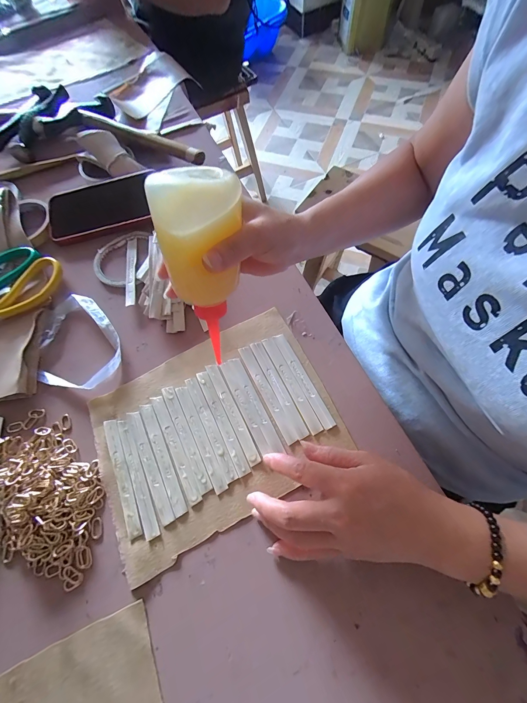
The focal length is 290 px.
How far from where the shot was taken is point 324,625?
239 millimetres

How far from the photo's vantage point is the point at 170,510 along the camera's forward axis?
275 mm

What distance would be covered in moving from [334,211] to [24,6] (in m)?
0.929

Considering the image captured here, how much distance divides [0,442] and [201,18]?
3.227 ft

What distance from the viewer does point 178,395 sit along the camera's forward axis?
1.044 feet

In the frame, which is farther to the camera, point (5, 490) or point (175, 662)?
point (5, 490)

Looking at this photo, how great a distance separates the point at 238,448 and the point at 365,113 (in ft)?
6.061

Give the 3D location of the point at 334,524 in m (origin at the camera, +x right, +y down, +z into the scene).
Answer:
(0.053, 0.131, 0.221)

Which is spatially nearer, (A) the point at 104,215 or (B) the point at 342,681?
(B) the point at 342,681

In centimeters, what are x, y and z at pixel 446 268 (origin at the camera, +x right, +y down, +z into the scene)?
(14.3, -6.5, 22.8)

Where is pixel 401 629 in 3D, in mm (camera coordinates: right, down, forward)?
(109, 219, 230)

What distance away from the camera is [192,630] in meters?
0.244

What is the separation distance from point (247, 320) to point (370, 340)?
0.146 meters

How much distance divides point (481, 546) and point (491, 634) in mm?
81

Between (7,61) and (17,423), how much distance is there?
0.809 metres

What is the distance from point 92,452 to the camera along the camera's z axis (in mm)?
303

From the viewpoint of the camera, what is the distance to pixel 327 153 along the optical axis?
141.8 cm

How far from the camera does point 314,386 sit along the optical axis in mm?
313

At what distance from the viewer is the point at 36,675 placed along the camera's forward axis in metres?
0.236

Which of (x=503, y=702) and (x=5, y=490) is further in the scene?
(x=5, y=490)

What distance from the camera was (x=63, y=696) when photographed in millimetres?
231

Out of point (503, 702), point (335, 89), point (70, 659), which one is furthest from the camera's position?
point (335, 89)

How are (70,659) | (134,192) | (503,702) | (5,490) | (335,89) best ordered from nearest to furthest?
(503,702)
(70,659)
(5,490)
(134,192)
(335,89)
